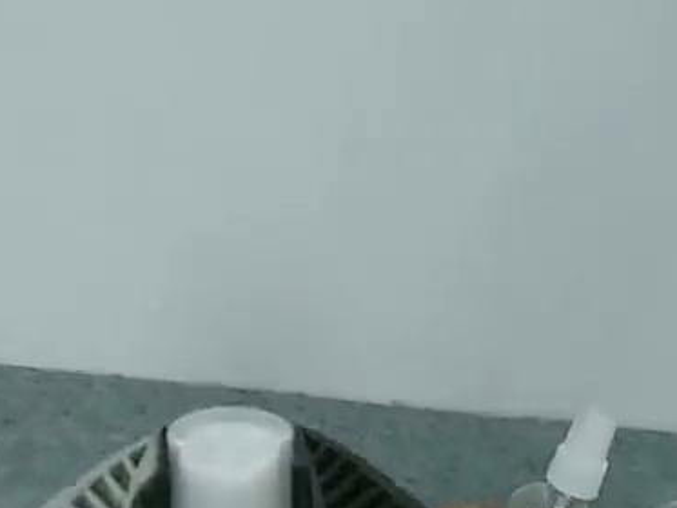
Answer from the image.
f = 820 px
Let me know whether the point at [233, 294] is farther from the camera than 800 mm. No.
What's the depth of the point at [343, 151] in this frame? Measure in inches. 17.9 in.
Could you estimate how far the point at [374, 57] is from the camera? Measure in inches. 17.1 in.
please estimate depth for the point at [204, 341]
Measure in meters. 0.513 m.
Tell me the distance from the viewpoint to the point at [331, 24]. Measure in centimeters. 42.2 cm.
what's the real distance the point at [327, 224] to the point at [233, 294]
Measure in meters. 0.074 m.
